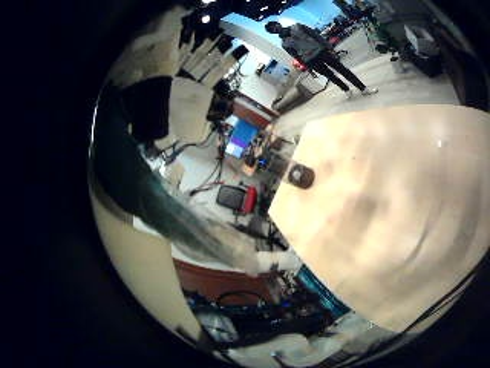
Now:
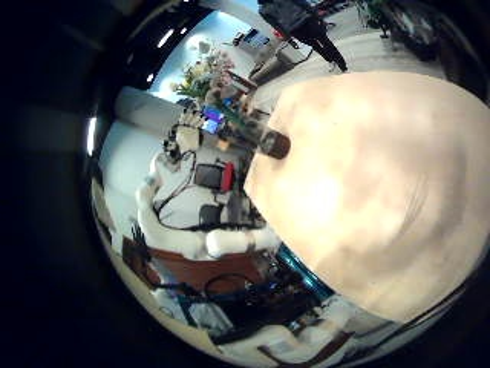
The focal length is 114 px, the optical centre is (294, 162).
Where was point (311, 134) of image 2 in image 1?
[334, 167]
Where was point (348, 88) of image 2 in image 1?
[365, 123]
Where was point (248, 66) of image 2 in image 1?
[271, 96]
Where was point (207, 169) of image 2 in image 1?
[230, 191]
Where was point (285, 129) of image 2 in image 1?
[309, 162]
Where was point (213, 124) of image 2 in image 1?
[239, 150]
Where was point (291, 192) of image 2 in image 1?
[316, 219]
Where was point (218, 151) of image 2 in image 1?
[242, 174]
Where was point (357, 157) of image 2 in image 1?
[375, 188]
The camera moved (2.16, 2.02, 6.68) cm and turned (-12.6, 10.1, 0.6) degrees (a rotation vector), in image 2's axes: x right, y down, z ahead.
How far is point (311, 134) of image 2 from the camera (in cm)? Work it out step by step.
In image 1: (334, 167)
Lens distortion: small
With the camera's turn undone = (334, 167) rotated by (12.6, -10.1, -0.6) degrees = (313, 142)
Disparity in y = 142 - 134 = 8 px, too small to triangulate
Estimated depth ≈ 44.9 cm
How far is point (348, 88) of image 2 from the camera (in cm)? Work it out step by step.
In image 1: (365, 123)
Lens distortion: too large to triangulate
Estimated depth ≈ 37.3 cm
